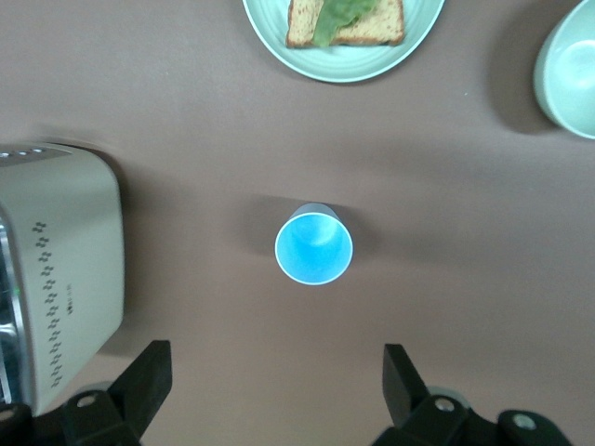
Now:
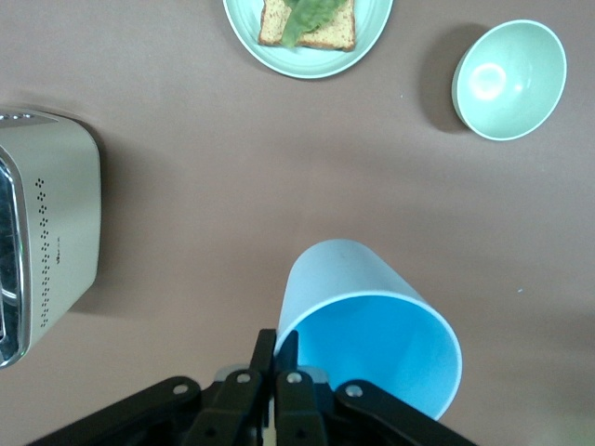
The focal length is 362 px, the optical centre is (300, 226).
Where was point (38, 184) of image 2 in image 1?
[37, 229]
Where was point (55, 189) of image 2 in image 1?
[60, 231]
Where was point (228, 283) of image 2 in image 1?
[266, 323]
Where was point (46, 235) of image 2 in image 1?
[51, 285]
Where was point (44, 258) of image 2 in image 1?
[49, 312]
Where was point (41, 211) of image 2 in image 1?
[43, 259]
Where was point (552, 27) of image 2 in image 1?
out of view
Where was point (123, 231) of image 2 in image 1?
[149, 268]
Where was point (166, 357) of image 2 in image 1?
[202, 404]
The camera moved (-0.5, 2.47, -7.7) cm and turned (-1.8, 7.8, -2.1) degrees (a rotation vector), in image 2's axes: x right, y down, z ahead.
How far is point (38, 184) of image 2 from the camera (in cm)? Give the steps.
In image 1: (37, 229)
Lens distortion: small
Corrected for the turn = (37, 229) rotated by (1.8, -7.8, 2.1) degrees = (-47, 205)
Disparity in x = -47 - 38 = -85 px
Pixels from centre = -47 - 300 = -347 px
Depth = (focal length * move right - pixels from centre * move ahead) / disparity = (362 * (-0.5) - (-347) * (-7.7)) / (-85) = (-181 - 2671.9) / (-85) = -2852.9 / (-85) = 33.6 cm
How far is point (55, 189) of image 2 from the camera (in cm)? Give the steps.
In image 1: (60, 231)
Lens distortion: small
Corrected for the turn = (60, 231) rotated by (1.8, -7.8, 2.1) degrees = (-18, 209)
Disparity in x = -18 - 55 = -73 px
Pixels from centre = -18 - 300 = -318 px
Depth = (focal length * move right - pixels from centre * move ahead) / disparity = (362 * (-0.5) - (-318) * (-7.7)) / (-73) = (-181 - 2448.6) / (-73) = -2629.6 / (-73) = 36.0 cm
